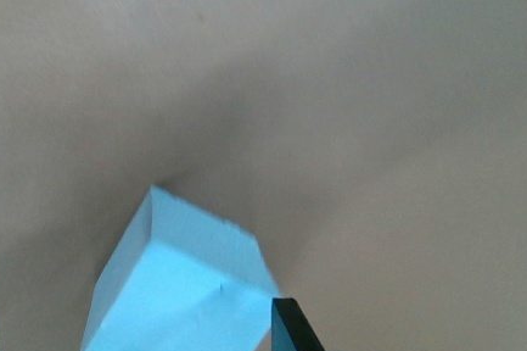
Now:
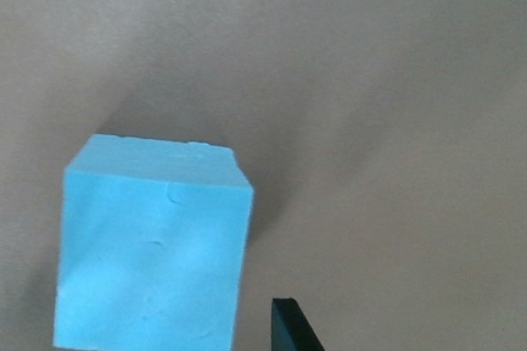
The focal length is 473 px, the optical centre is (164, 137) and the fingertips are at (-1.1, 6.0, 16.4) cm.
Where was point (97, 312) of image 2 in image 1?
[126, 349]
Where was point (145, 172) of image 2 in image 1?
[202, 253]
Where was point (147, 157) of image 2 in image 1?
[202, 236]
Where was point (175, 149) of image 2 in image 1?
[219, 230]
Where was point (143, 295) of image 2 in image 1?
[167, 346]
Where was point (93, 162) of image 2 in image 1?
[165, 232]
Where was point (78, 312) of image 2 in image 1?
[110, 345]
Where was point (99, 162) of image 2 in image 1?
[169, 233]
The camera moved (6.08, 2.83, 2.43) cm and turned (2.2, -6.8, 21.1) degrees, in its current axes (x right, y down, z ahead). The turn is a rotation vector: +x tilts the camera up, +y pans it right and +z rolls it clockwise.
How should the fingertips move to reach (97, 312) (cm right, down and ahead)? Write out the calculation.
Same point in image 1: (126, 349)
Lens distortion: small
Corrected for the turn = (126, 349) rotated by (-2.2, 6.8, -21.1) degrees = (265, 362)
Disparity in x = 265 − 97 = 168 px
Pixels from centre = 265 − 164 = 101 px
Depth = (focal length × move right − pixels from centre × move ahead) ÷ disparity = (473 × 6.08 − 101 × 2.43) ÷ 168 = (2875.84 − 245.43) ÷ 168 = 2630.41 ÷ 168 = 15.7 cm
Right of the camera = (x − centre x) × depth ÷ focal length = (97 − 164) × 15.7 ÷ 473 = -2.2 cm
Down from the camera = (y − centre y) × depth ÷ focal length = (312 − 137) × 15.7 ÷ 473 = 5.8 cm
Offset = (right, down, depth) − fingertips = (-2.2, 5.8, 15.7) − (-1.1, 6.0, 16.4) = (-1.1, -0.2, -0.7) cm
Between the fingers? yes
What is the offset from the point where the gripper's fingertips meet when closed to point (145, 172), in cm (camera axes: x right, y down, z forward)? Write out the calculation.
Same point in image 1: (202, 253)
Lens distortion: small
Corrected for the turn = (202, 253) rotated by (-2.2, 6.8, -21.1) degrees = (303, 242)
Disparity in x = 303 − 145 = 158 px
Pixels from centre = 303 − 164 = 139 px
Depth = (focal length × move right − pixels from centre × move ahead) ÷ disparity = (473 × 6.08 − 139 × 2.43) ÷ 158 = (2875.84 − 337.77) ÷ 158 = 2538.07 ÷ 158 = 16.1 cm
Right of the camera = (x − centre x) × depth ÷ focal length = (145 − 164) × 16.1 ÷ 473 = -0.6 cm
Down from the camera = (y − centre y) × depth ÷ focal length = (172 − 137) × 16.1 ÷ 473 = 1.2 cm
Offset = (right, down, depth) − fingertips = (-0.6, 1.2, 16.1) − (-1.1, 6.0, 16.4) = (0.5, -4.8, -0.3) cm
Between the fingers? no
